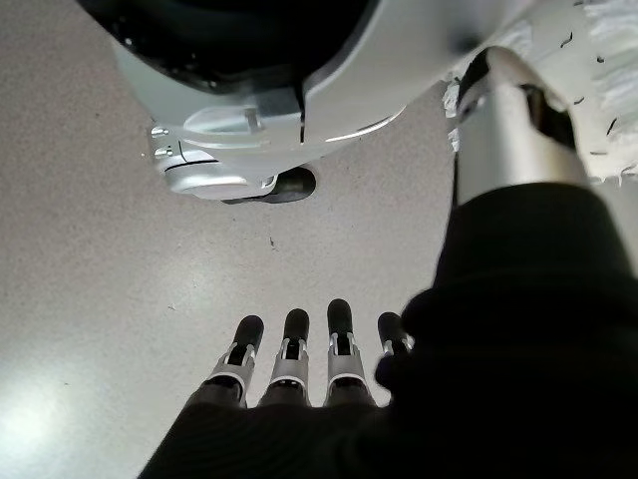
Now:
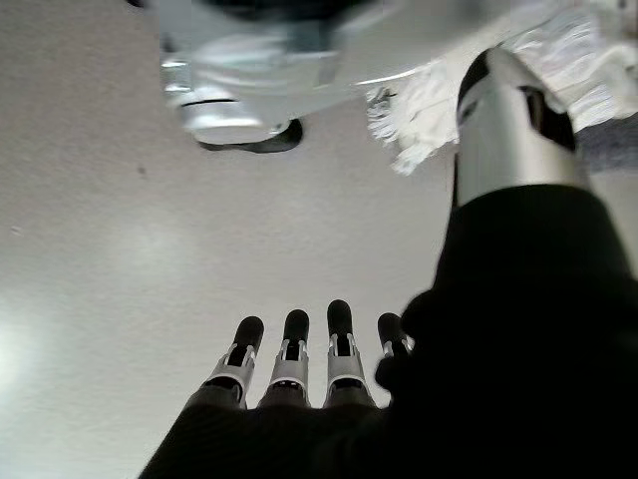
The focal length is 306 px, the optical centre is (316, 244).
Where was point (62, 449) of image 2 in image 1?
out of view
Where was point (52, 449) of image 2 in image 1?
out of view
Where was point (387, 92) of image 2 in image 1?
hidden
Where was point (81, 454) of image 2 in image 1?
out of view
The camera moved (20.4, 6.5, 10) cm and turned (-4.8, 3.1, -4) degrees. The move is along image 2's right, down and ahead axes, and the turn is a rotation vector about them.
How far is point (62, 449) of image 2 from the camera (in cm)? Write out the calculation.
In image 1: out of view, so can't triangulate
Depth ≈ 57.9 cm
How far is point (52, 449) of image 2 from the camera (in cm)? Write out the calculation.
In image 1: out of view, so can't triangulate
Depth ≈ 57.4 cm
